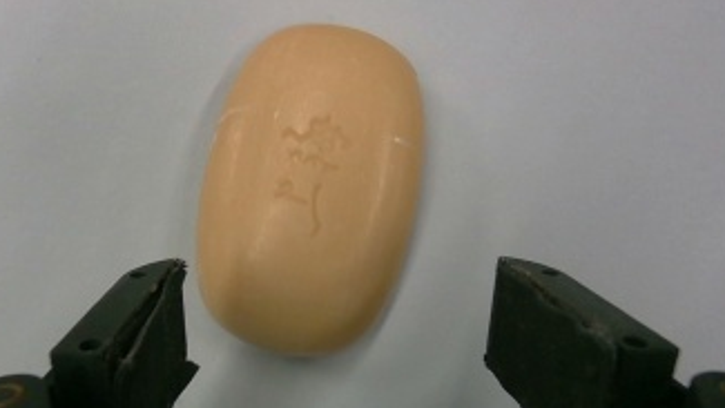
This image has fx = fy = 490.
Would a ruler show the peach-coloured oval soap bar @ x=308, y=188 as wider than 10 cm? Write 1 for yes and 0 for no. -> 0
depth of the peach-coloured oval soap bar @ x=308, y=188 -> 0.122 m.
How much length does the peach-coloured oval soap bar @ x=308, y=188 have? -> 0.090 m.
